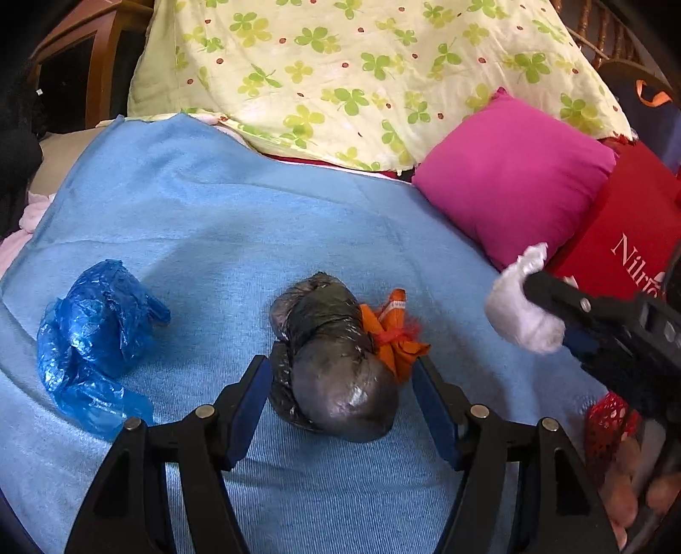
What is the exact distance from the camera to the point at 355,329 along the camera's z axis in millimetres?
145

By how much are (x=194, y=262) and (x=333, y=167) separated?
0.426 metres

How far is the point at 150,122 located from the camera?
28.6cm

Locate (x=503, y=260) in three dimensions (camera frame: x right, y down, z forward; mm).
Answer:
(257, -50, 350)

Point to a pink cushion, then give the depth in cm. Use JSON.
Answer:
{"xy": [515, 179], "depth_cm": 31.3}

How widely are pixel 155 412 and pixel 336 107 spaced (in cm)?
72.7

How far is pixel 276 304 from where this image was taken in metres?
0.181

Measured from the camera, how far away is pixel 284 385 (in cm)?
14.4

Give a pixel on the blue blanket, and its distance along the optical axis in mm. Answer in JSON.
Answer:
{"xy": [256, 222], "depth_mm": 278}

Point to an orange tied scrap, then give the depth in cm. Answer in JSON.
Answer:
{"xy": [392, 337], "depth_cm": 17.7}

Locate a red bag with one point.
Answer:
[630,239]

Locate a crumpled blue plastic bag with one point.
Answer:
[92,337]

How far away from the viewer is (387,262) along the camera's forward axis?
0.909ft

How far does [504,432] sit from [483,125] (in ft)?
1.775

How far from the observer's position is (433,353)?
0.203m

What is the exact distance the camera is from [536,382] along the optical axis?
0.696 feet

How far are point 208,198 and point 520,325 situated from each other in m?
0.353

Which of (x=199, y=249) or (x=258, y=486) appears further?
(x=199, y=249)

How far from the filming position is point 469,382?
0.621ft

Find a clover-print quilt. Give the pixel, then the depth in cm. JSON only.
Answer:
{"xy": [362, 73], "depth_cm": 55.3}

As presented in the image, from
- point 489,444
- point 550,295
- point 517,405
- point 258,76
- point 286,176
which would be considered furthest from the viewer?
point 258,76

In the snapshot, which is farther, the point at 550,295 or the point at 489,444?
the point at 550,295

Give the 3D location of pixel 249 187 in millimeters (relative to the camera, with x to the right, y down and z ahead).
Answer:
(-126, -147, 328)
